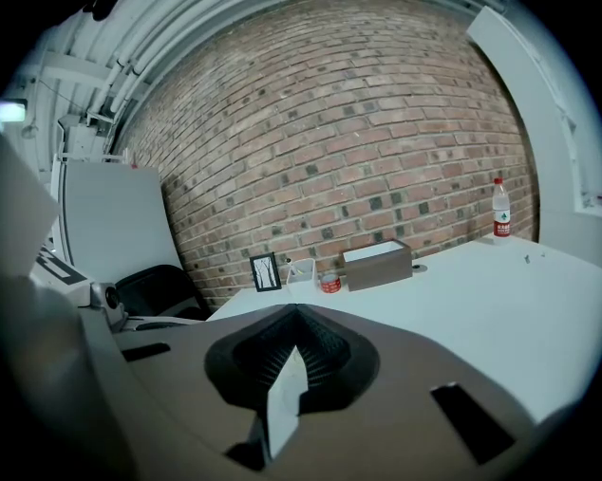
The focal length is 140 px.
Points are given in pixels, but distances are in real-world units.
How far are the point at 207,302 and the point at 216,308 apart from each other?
0.075 m

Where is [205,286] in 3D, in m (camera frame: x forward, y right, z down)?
(0.706, -0.538, 0.260)

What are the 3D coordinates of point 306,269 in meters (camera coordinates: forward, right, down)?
(0.534, 0.020, 0.111)

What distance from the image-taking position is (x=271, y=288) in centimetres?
55.4

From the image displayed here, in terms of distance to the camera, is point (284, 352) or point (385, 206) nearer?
point (284, 352)

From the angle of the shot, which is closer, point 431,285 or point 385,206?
point 431,285

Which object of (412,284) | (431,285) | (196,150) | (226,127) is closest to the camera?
(431,285)

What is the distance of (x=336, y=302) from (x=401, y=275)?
0.202m

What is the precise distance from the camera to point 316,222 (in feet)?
1.647

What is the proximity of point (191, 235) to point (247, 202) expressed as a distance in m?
0.401

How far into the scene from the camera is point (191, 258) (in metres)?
0.685

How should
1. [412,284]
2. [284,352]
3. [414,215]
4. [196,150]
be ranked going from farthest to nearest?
[196,150]
[414,215]
[412,284]
[284,352]

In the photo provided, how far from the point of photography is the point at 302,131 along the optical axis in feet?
1.427

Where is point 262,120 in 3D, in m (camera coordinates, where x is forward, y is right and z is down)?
(0.449, -0.150, -0.470)

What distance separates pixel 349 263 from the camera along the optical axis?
385 mm

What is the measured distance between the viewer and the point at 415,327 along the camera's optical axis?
0.679ft

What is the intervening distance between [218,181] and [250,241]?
29.8 centimetres

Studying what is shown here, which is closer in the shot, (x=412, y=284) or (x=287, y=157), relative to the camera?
(x=412, y=284)

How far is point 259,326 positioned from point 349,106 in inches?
24.99

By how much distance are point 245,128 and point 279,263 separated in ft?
1.874

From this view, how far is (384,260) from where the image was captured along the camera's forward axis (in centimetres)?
35.9

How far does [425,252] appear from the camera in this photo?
1.433ft

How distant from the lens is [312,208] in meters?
0.492
